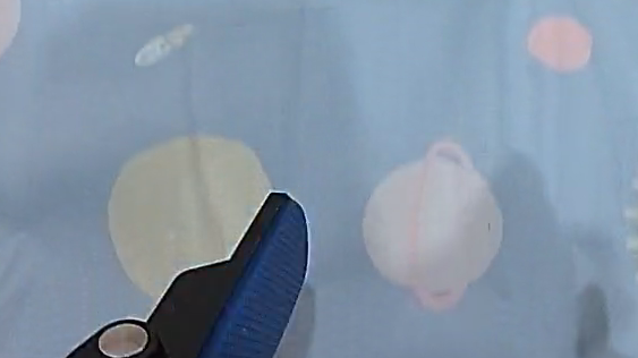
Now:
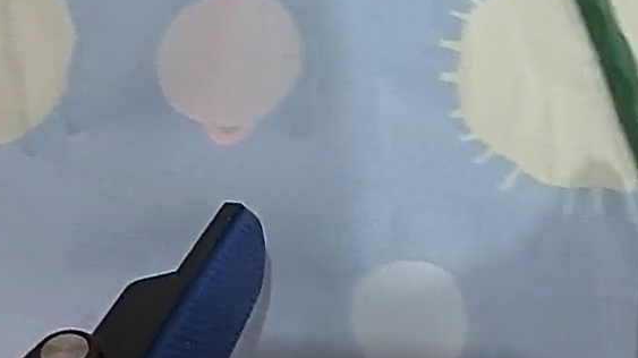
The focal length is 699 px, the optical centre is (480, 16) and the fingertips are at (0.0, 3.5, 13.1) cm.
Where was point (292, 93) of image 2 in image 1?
[496, 260]
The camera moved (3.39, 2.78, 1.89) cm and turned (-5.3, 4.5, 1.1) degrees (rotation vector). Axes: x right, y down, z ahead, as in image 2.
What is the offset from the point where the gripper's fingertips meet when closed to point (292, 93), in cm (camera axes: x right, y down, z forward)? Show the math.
Same point in image 1: (496, 260)
Lens distortion: small
Corrected for the turn = (496, 260) rotated by (5.3, -4.5, -1.1) degrees = (445, 190)
Disparity in x = 445 - 292 = 153 px
Pixels from centre = 445 - 480 = -35 px
Depth = (focal length * move right - pixels from centre * move ahead) / disparity = (699 * 3.39 - (-35) * 1.89) / 153 = (2369.61 - (-66.15)) / 153 = 2435.76 / 153 = 15.9 cm
Right of the camera = (x - centre x) * depth / focal length = (292 - 480) * 15.9 / 699 = -4.3 cm
Down from the camera = (y - centre y) * depth / focal length = (93 - 16) * 15.9 / 699 = 1.8 cm
Offset = (right, down, depth) - fingertips = (-4.3, 1.8, 15.9) - (0.0, 3.5, 13.1) = (-4.3, -1.7, 2.8) cm
If I closed now, would that point be between the fingertips? no
